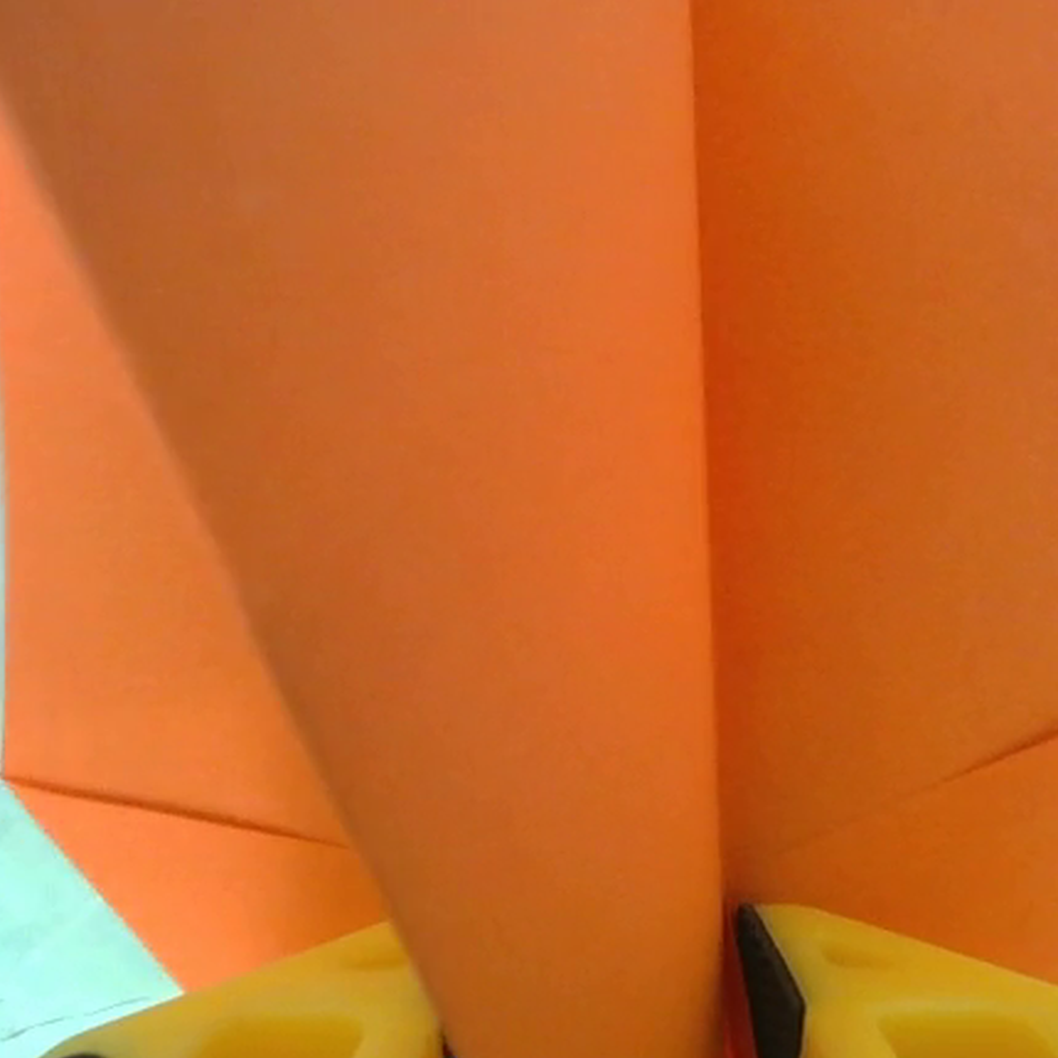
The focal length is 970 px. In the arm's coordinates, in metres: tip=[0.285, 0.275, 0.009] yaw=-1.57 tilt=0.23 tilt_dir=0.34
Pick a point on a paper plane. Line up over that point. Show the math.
Paper plane: pixel (936, 485)
Where the gripper would land: (619, 951)
Error right in the image ~ 0.026 m
Error up in the image ~ 0.045 m
Image right, in the arm's axes = (cos(yaw), sin(yaw)) = (cos(-1.57), sin(-1.57)) = (0.001, -1.000)
Image up, in the arm's axes = (-sin(yaw), cos(yaw)) = (1.000, 0.001)
Move = error right * image right + error up * image up = 0.026 * (0.001, -1.000) + 0.045 * (1.000, 0.001) = (0.045, -0.026) m
Goal = tip + move = (0.285, 0.275) + (0.045, -0.026) = (0.330, 0.249) m
Length of the move = sqrt(0.045**2 + (-0.026)**2) = 0.052 m
Lined up before moving (within 0.02 m)? 0.052 >= 0.02, so no
